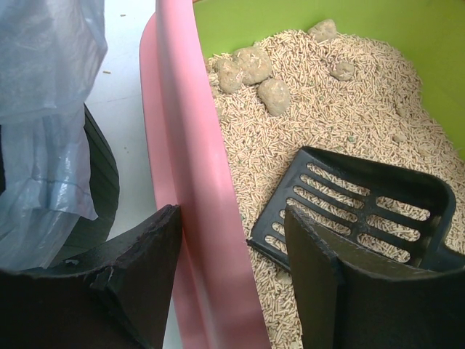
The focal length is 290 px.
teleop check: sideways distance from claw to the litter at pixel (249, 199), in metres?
right by 0.013 metres
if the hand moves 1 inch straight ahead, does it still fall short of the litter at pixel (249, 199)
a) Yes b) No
a)
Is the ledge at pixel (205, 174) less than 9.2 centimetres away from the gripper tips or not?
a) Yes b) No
a)
